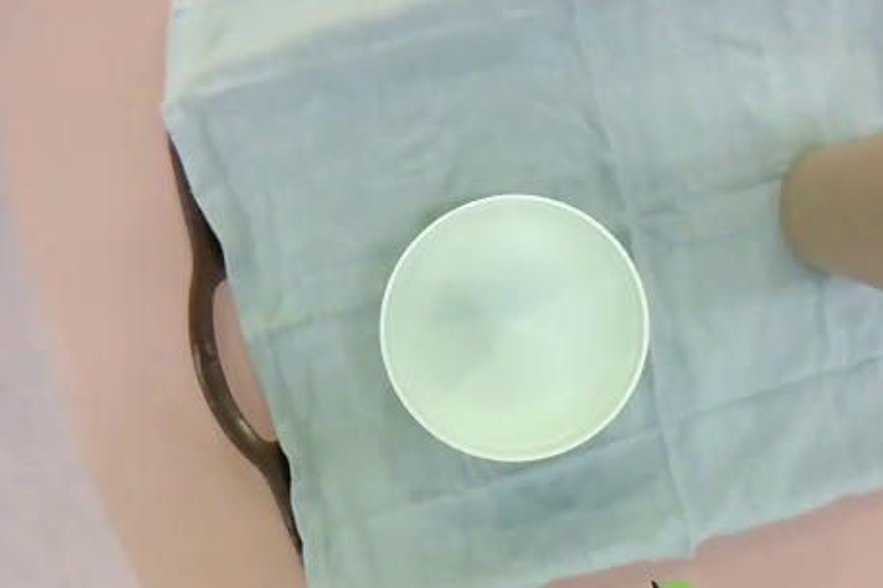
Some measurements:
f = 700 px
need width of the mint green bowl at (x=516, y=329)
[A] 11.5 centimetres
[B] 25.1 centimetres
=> [A] 11.5 centimetres
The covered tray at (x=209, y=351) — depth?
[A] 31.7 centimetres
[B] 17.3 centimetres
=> [A] 31.7 centimetres
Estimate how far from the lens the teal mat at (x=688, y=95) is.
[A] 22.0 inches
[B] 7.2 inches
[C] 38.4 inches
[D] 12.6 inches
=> [D] 12.6 inches
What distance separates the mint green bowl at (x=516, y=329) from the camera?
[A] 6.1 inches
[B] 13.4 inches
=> [B] 13.4 inches
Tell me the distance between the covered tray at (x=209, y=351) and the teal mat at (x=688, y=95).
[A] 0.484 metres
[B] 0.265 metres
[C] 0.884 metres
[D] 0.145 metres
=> [B] 0.265 metres
